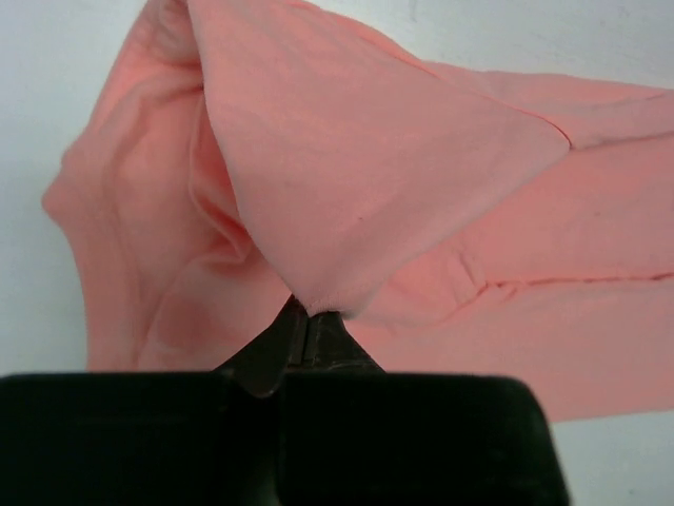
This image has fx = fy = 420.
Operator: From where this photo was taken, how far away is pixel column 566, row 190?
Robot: 292mm
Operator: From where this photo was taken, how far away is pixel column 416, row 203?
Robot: 239mm
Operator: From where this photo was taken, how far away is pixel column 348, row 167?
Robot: 233mm
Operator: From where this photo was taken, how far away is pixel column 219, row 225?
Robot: 226mm
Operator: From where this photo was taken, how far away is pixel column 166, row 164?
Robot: 223mm
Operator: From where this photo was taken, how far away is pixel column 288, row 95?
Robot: 223mm
